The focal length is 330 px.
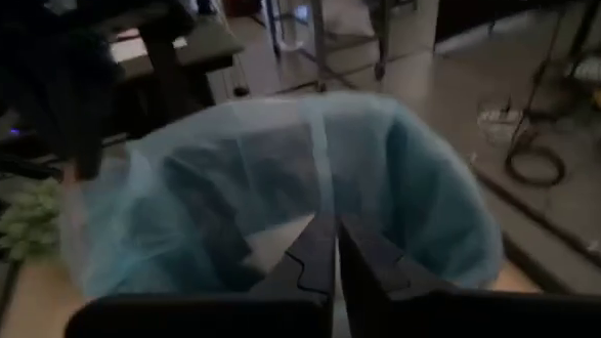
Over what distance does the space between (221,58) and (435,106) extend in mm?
2096

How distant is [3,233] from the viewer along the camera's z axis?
19.19 inches

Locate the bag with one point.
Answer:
[276,189]

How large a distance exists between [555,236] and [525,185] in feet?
1.211

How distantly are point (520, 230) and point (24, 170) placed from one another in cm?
190.6

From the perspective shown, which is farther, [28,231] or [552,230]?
[552,230]

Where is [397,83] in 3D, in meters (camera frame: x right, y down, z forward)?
(0.900, -0.789, 2.997)

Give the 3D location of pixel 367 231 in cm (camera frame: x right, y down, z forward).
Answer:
(1.7, 1.6, 8.4)

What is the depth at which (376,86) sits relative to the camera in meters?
3.018

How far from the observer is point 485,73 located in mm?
2857

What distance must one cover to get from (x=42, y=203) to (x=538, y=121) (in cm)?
274.5

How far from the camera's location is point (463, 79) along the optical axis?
2848 mm

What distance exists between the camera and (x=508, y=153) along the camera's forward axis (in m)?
2.032

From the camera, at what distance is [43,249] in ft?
1.604

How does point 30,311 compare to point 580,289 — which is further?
point 580,289

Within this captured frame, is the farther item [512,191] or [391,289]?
[512,191]

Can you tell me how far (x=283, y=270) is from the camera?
0.213 ft

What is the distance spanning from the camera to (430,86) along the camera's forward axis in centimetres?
284.1
